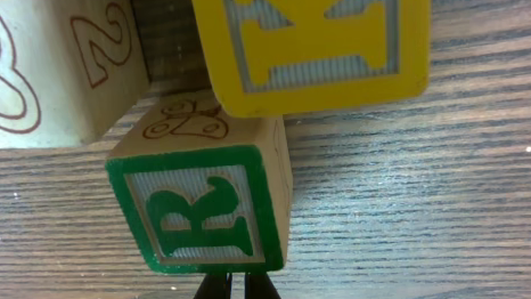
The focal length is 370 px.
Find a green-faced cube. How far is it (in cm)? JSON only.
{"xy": [198, 167], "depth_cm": 6.5}
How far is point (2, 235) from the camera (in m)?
0.128
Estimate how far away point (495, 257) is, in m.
0.102
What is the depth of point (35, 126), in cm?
6.5
